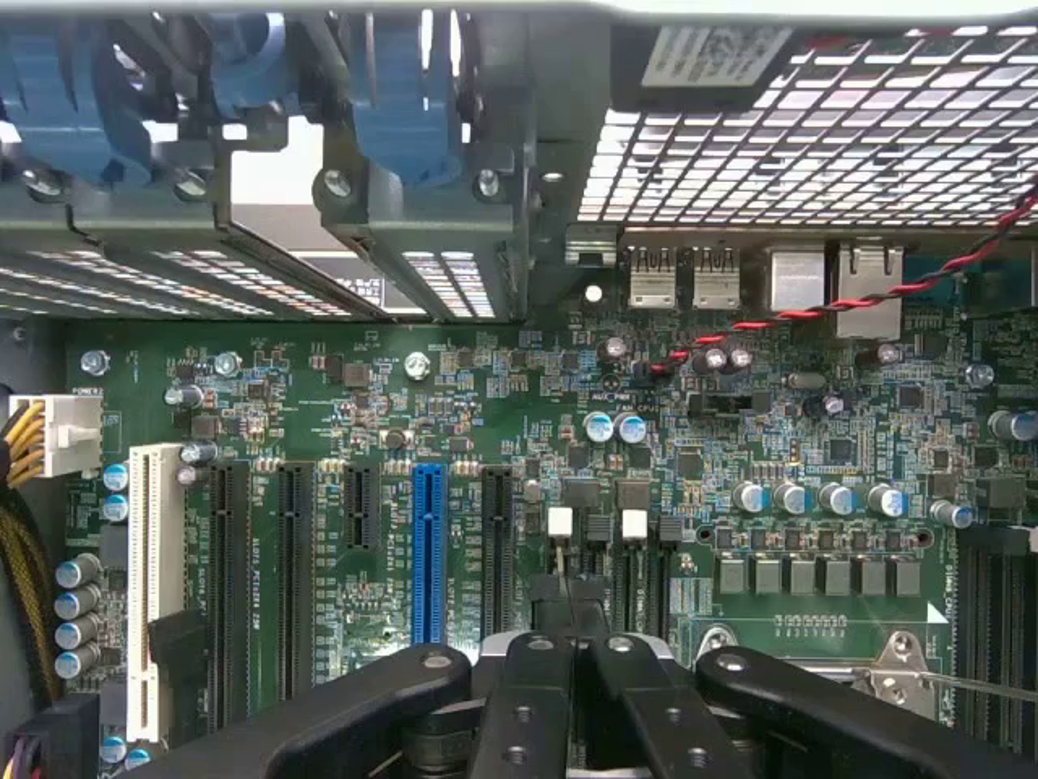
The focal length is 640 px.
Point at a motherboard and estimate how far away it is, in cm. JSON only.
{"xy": [380, 482], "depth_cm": 19.5}
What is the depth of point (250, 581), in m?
0.196
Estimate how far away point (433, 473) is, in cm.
18.5
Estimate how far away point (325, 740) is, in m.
0.081
